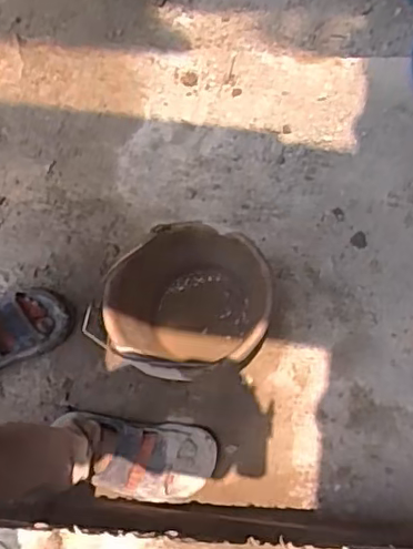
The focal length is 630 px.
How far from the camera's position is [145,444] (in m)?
0.978

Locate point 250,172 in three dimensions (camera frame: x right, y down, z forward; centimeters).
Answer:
(8.4, -19.1, 116.3)

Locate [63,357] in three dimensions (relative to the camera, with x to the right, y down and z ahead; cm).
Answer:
(-24.4, 14.3, 111.9)

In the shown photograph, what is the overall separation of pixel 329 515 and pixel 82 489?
39.0 centimetres

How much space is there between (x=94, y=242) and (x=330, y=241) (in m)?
0.424

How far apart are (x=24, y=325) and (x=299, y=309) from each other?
0.469 meters

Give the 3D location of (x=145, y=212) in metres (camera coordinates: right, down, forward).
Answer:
(-0.108, -0.115, 1.167)

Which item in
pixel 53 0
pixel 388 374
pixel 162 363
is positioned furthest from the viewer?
pixel 53 0

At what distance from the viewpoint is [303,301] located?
1.089m

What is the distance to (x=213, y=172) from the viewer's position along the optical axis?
1.175m

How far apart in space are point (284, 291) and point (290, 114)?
0.348 m

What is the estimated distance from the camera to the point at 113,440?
98.5 cm

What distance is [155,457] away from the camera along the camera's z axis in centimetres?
99.5

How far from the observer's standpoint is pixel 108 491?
100.3 centimetres

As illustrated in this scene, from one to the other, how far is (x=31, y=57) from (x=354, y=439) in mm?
963

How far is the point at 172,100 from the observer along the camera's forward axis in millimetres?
1230

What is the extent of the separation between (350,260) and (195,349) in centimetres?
31.6

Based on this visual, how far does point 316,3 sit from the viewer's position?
127.2 centimetres

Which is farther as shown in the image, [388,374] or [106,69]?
[106,69]

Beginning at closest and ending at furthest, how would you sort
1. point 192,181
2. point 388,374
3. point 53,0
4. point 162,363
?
point 162,363
point 388,374
point 192,181
point 53,0

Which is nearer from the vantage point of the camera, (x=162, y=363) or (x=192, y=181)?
(x=162, y=363)

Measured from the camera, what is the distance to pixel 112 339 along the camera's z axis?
0.952m

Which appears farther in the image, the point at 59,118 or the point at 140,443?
the point at 59,118
